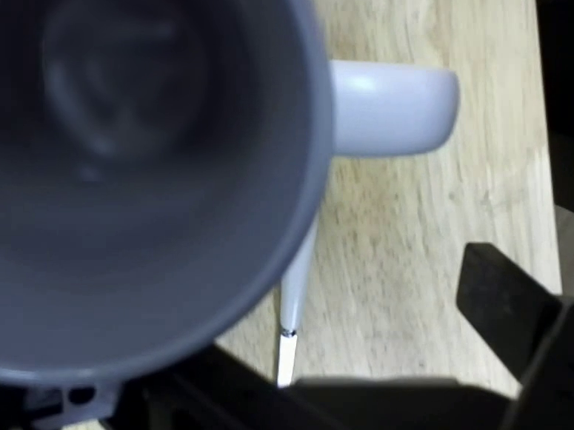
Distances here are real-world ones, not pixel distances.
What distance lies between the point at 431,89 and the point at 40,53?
0.421ft

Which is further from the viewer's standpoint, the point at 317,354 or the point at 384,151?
the point at 317,354

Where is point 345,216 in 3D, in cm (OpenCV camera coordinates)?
(2.3, 0.0, 22.5)

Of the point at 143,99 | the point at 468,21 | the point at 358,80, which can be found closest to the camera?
the point at 358,80

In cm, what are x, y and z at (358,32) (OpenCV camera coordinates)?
(2.6, -6.7, 20.2)

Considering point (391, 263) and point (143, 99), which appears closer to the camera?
point (143, 99)

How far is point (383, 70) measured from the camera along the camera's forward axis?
10.6 centimetres

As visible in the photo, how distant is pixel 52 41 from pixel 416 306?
0.18 m

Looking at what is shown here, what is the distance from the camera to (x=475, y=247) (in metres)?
0.16

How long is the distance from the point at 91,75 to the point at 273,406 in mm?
140

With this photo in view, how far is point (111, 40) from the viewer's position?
0.18 m

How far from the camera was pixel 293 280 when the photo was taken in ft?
0.74

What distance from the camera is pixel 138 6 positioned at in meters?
0.18

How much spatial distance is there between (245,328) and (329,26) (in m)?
0.13

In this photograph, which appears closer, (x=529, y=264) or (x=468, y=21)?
(x=468, y=21)

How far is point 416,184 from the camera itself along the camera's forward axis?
22.6cm

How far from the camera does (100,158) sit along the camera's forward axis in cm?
18.0

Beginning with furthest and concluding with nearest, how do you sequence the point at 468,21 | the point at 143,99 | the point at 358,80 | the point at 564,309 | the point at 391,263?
1. the point at 391,263
2. the point at 468,21
3. the point at 143,99
4. the point at 564,309
5. the point at 358,80

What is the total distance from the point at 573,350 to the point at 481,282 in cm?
5.3

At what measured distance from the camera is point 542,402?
88mm

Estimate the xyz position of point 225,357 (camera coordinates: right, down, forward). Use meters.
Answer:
(-0.011, 0.025, 0.094)

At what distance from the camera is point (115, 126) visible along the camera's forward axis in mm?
184

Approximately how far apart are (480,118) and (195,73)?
112 mm
